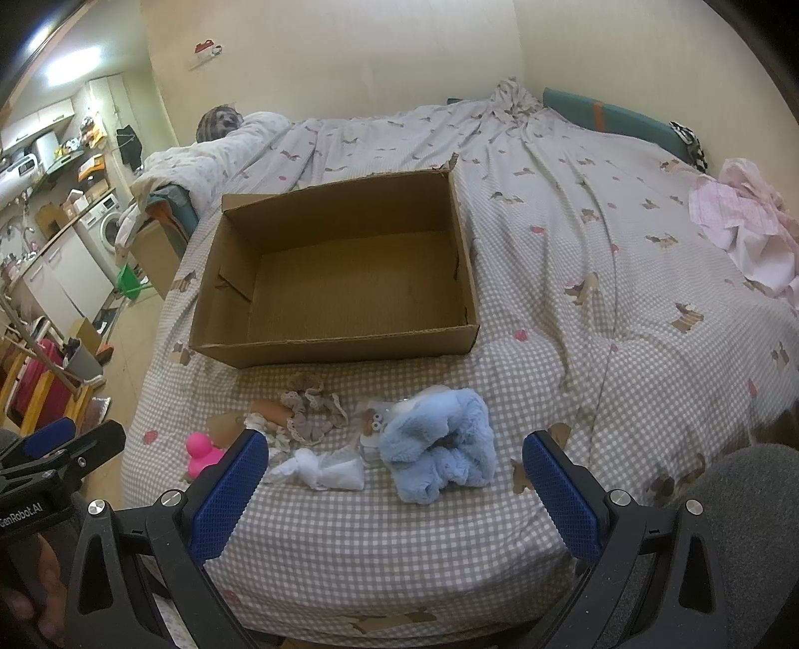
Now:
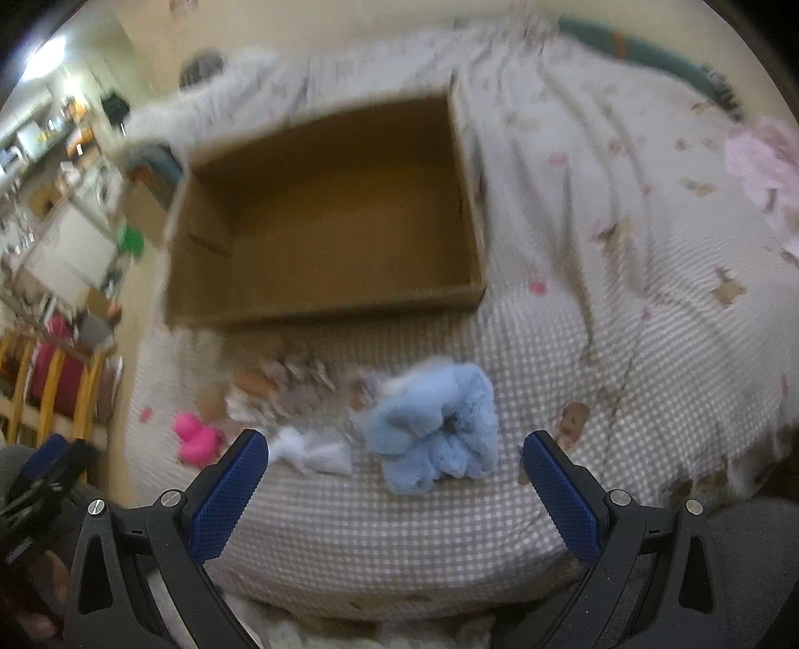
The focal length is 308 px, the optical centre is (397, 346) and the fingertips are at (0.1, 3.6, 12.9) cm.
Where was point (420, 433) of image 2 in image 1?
[430, 438]
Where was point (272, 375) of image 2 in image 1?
[289, 403]
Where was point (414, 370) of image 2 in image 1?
[421, 395]
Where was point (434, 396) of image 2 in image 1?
[441, 408]
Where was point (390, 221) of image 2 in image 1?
[396, 276]
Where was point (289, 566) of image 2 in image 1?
[295, 581]
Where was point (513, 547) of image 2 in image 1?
[515, 545]
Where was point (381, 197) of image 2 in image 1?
[388, 258]
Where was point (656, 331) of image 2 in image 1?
[623, 359]
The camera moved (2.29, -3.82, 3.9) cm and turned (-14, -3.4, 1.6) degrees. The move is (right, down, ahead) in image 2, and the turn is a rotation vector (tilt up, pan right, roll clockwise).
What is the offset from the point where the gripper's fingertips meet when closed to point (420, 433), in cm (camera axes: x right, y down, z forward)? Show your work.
In image 1: (430, 438)
Lens distortion: small
With the camera's turn undone = (430, 438) rotated by (14, 3.4, -1.6) degrees = (448, 359)
Disparity in y = 359 − 433 = -74 px
Pixels from centre = 359 − 346 = 13 px
Depth = (focal length × move down − pixels from centre × move ahead) / disparity = (308 × (-3.82) − 13 × 3.9) / (-74) = (-1176.56 − 50.7) / (-74) = -1227.26 / (-74) = 16.6 cm
Right of the camera = (x − centre x) × depth / focal length = (420 − 397) × 16.6 / 308 = 1.2 cm
Down from the camera = (y − centre y) × depth / focal length = (433 − 346) × 16.6 / 308 = 4.7 cm
Offset = (right, down, depth) − fingertips = (1.2, 4.7, 16.6) − (0.1, 3.6, 12.9) = (1.1, 1.1, 3.7) cm
If I closed now, would that point be between the fingertips? no
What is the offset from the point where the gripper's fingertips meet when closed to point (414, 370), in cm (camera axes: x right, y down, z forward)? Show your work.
In image 1: (421, 395)
Lens distortion: small
With the camera's turn undone = (421, 395) rotated by (14, 3.4, -1.6) degrees = (440, 318)
Disparity in y = 318 − 370 = -52 px
Pixels from centre = 318 − 346 = -28 px
Depth = (focal length × move down − pixels from centre × move ahead) / disparity = (308 × (-3.82) − (-28) × 3.9) / (-52) = (-1176.56 − (-109.2)) / (-52) = -1067.36 / (-52) = 20.5 cm
Right of the camera = (x − centre x) × depth / focal length = (414 − 397) × 20.5 / 308 = 1.1 cm
Down from the camera = (y − centre y) × depth / focal length = (370 − 346) × 20.5 / 308 = 1.6 cm
Offset = (right, down, depth) − fingertips = (1.1, 1.6, 20.5) − (0.1, 3.6, 12.9) = (1.0, -2.0, 7.6) cm
If I closed now, would that point be between the fingertips? no
